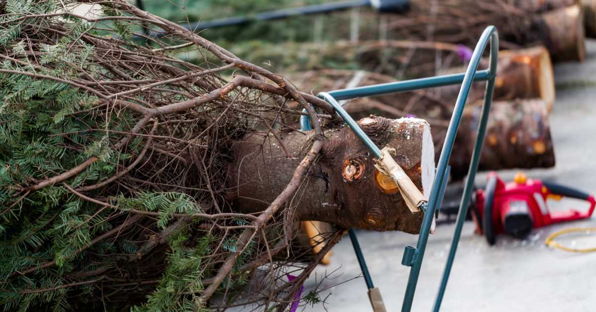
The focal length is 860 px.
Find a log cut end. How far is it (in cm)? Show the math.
Location: (565, 33)
Opposite edges: (560, 8), (569, 60)
Span in pixels = √((569 - 560)² + (60 - 8)²) = 53 px
Actual span ≈ 17.0 cm
Depth = focal length · actual span / span in pixels = 860 · 17.0 / 53 = 275.8 cm
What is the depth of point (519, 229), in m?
1.769
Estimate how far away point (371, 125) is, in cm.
118.4
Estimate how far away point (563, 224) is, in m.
1.814
